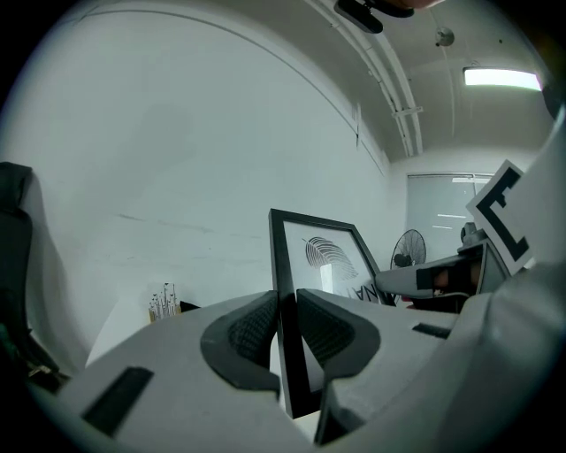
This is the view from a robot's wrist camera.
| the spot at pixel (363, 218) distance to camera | 118 centimeters. |
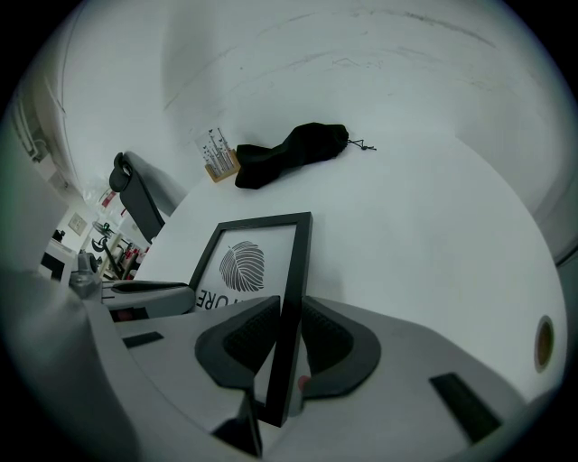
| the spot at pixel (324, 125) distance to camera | 24 centimeters. |
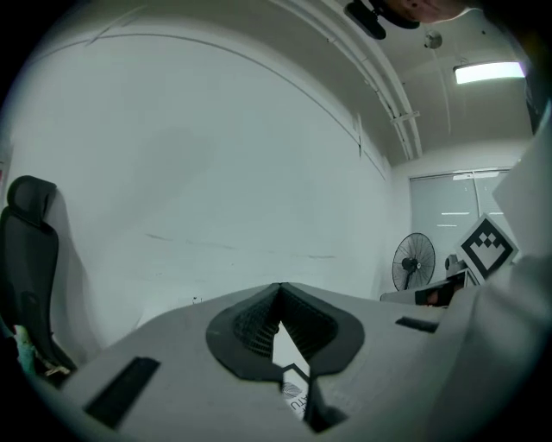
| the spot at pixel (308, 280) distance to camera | 73 centimeters. |
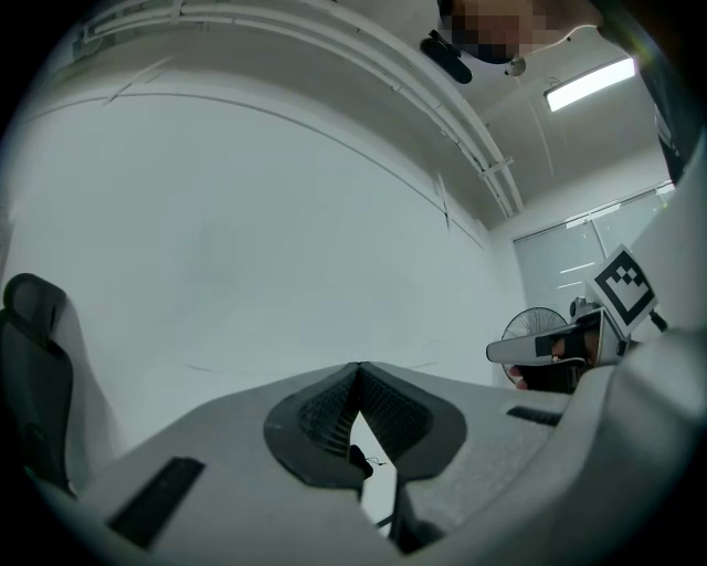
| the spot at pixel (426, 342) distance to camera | 78 centimeters. |
